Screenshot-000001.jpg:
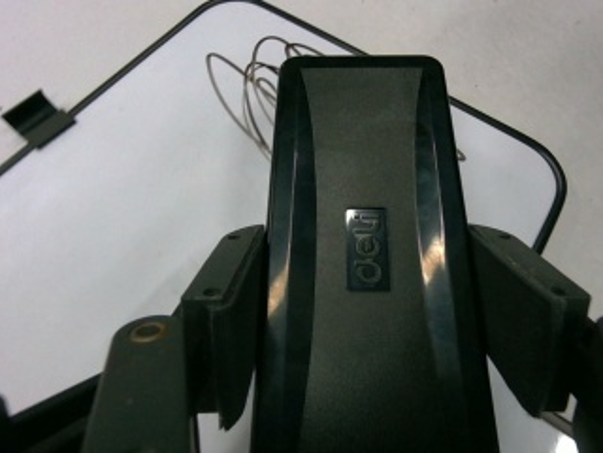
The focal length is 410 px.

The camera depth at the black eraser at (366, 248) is 3 inches.
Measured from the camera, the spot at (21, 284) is 5 inches away.
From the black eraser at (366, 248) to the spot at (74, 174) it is 4 inches.
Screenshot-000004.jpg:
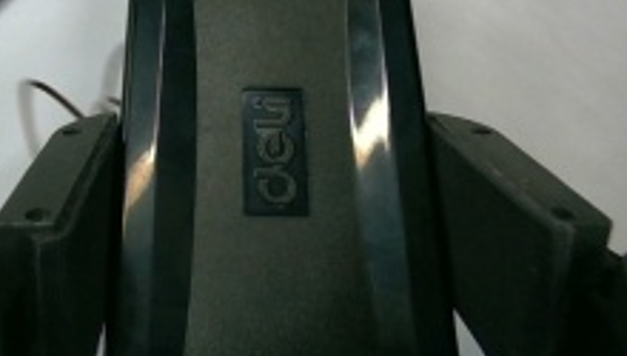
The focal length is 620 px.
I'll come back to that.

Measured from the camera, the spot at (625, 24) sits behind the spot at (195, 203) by 3 inches.
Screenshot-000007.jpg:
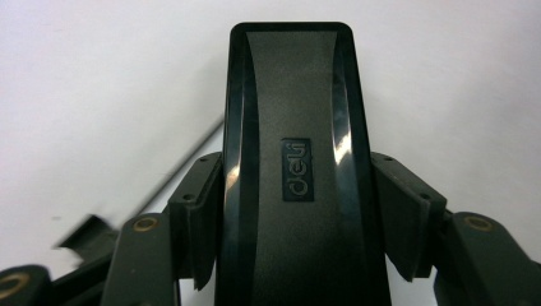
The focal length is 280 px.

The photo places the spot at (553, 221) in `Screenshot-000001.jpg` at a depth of 5 inches.
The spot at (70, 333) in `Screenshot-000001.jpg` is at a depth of 5 inches.
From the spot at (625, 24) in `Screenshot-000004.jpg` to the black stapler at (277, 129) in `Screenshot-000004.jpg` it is 4 inches.
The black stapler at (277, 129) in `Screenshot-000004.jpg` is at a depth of 3 inches.
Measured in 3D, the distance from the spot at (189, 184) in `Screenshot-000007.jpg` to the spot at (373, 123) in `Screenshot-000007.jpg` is 4 inches.
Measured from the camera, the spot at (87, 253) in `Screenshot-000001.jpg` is 5 inches away.
